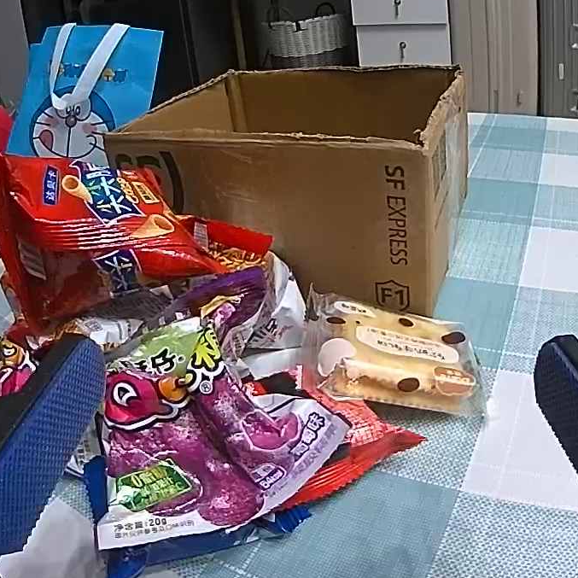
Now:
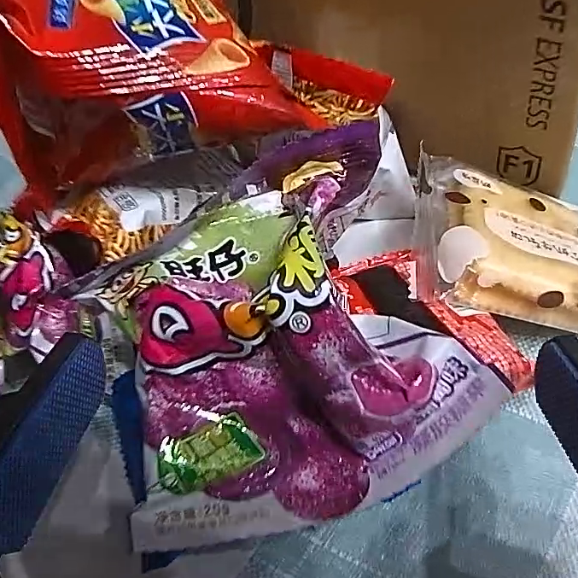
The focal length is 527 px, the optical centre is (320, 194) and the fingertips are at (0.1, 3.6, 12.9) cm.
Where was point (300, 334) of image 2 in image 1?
[206, 395]
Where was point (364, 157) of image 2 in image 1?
[255, 291]
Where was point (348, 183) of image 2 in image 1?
[242, 307]
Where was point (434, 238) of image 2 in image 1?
[317, 349]
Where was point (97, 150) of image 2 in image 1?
[73, 290]
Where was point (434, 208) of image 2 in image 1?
[320, 331]
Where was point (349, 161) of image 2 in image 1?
[245, 295]
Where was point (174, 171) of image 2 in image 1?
[127, 306]
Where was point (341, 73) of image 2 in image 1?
[239, 236]
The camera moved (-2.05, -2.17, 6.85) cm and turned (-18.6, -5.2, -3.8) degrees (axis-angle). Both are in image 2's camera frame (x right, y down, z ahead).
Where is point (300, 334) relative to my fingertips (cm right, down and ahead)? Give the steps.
Match in image 1: (206, 395)
Lens distortion: too large to triangulate
Estimated depth ≈ 11.6 cm
Right of the camera = (x - centre x) × depth / focal length = (300 - 320) × 11.6 / 527 = -0.4 cm
Down from the camera = (y - centre y) × depth / focal length = (334 - 194) × 11.6 / 527 = 3.1 cm
Offset = (right, down, depth) - fingertips = (-0.4, 3.1, 11.6) - (0.1, 3.6, 12.9) = (-0.5, -0.5, -1.3) cm
Would closing now pinch that exact spot? yes
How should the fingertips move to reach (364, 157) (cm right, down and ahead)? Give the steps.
Match in image 1: (255, 291)
Lens distortion: small
Without the rotation = (255, 291) rotated by (18.6, 5.2, 3.8) degrees = (303, 115)
Disparity in x = 303 - 364 = -61 px
Pixels from centre = 303 - 320 = -17 px
Depth = (focal length × move right - pixels from centre × move ahead) / disparity = (527 × (-2.05) - (-17) × 6.85) / (-61) = (-1080.35 - (-116.45)) / (-61) = -963.9 / (-61) = 15.8 cm
Right of the camera = (x - centre x) × depth / focal length = (364 - 320) × 15.8 / 527 = 1.3 cm
Down from the camera = (y - centre y) × depth / focal length = (157 - 194) × 15.8 / 527 = -1.1 cm
Offset = (right, down, depth) - fingertips = (1.3, -1.1, 15.8) - (0.1, 3.6, 12.9) = (1.2, -4.7, 2.9) cm
Would closing now pinch that exact spot? no
